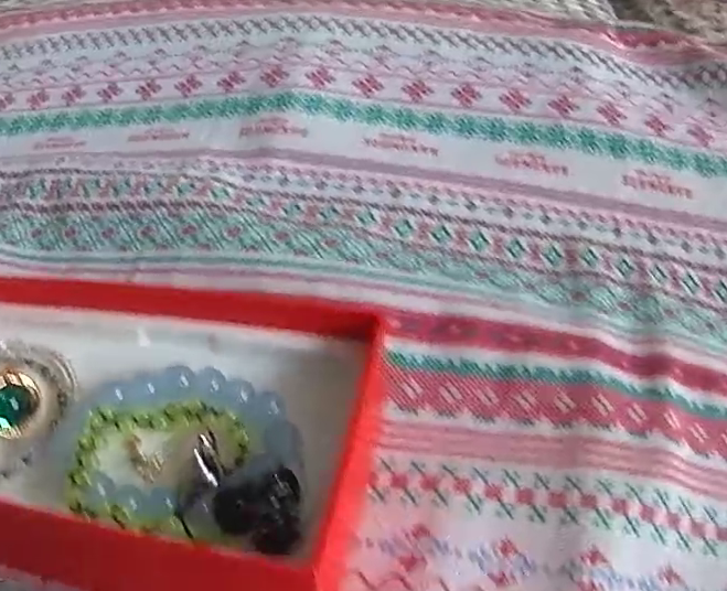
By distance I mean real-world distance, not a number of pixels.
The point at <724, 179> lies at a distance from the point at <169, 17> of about 0.372 m.
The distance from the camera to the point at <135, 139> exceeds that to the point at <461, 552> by 0.184 m.
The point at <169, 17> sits 0.449 m from the camera.
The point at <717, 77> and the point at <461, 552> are 0.349 m apart.
